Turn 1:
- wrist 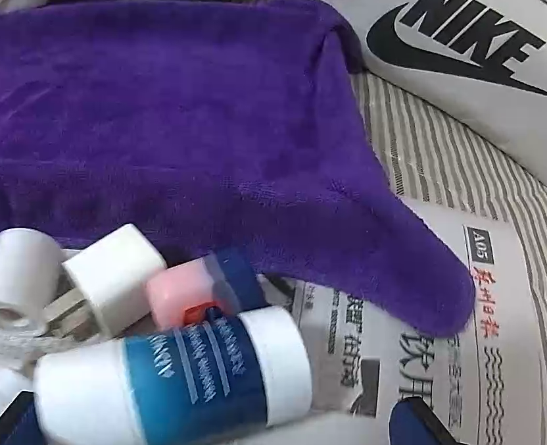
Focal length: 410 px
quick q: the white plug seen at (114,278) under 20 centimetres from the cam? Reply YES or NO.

YES.

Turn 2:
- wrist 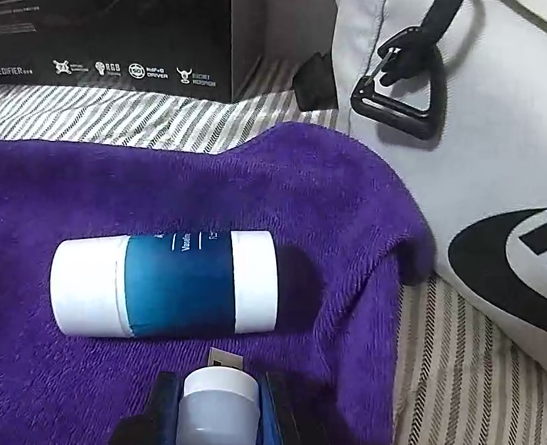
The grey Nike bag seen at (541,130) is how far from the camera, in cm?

Approximately 10.6 centimetres.

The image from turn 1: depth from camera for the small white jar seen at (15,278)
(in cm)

Approximately 11.6 centimetres.

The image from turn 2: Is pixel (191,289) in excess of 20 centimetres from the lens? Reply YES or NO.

NO.

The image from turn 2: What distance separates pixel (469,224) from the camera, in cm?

Approximately 13.8 centimetres.

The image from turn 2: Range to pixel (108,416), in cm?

Approximately 12.0 centimetres.

